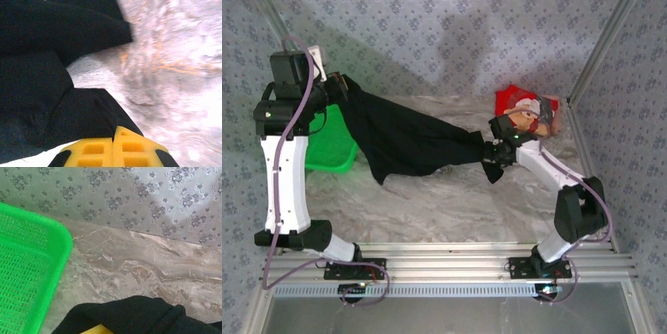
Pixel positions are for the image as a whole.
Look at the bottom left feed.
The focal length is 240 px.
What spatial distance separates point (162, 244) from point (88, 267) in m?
0.23

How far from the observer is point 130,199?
59.0 centimetres

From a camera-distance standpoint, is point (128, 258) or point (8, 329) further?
point (128, 258)

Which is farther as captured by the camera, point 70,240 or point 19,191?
point 19,191

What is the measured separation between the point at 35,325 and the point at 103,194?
329 millimetres

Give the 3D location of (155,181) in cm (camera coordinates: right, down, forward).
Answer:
(10.1, -15.5, 53.7)

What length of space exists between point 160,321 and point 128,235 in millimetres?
614

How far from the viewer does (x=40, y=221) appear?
0.53 metres

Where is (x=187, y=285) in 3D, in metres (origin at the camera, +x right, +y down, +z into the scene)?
(0.207, 0.095, 0.639)

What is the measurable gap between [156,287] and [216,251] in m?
0.25

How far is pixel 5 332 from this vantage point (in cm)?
49.3

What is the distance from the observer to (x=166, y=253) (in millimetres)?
680

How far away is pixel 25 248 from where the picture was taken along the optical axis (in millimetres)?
589

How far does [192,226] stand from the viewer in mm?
657

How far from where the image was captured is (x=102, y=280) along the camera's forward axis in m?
0.60

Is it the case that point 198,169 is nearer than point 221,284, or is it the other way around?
point 198,169

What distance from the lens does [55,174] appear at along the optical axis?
547mm
